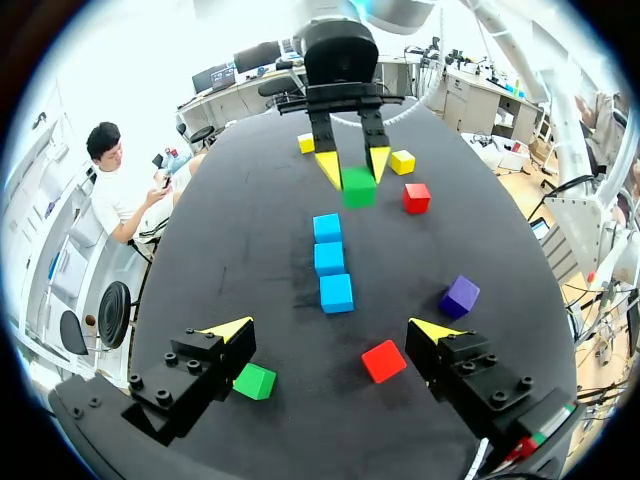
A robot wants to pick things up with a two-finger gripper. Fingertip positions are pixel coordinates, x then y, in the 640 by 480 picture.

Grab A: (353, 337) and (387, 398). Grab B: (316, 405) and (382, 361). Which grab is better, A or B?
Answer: A

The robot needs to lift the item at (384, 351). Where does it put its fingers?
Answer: [[356, 375], [404, 349]]

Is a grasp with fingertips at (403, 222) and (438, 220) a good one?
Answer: No

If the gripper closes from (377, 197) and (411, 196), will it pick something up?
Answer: No

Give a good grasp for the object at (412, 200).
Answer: [[397, 203], [431, 202]]

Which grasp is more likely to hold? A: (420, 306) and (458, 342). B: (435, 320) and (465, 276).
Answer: B

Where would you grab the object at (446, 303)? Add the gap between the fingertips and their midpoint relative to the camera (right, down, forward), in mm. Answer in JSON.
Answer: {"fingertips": [[437, 283], [473, 317]], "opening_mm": 60, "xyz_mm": [139, 61, 196]}

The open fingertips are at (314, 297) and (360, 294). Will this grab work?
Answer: Yes

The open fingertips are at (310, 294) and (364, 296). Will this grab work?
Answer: Yes

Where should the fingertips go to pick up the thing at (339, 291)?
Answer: [[313, 299], [362, 295]]

